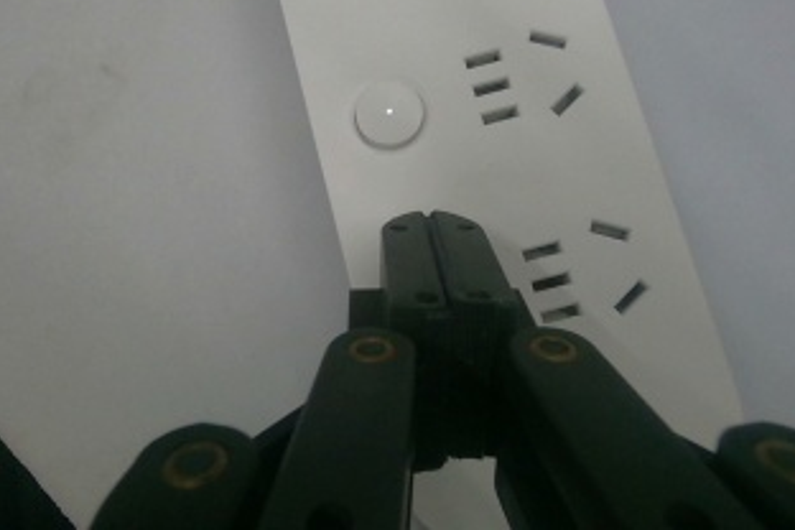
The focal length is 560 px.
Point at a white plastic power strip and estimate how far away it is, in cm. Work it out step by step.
Location: (477, 121)
Endpoints: (340, 232), (646, 127)
Size in pixels = sqrt((646 - 340)^2 + (232 - 127)^2) = 324 px
True size: about 6.6 cm
Distance = focal length * true size / size in pixels = 560 * 6.6 / 324 = 11.4 cm
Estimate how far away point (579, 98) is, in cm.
11.3
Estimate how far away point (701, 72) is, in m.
0.15
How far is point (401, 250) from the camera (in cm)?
8.4
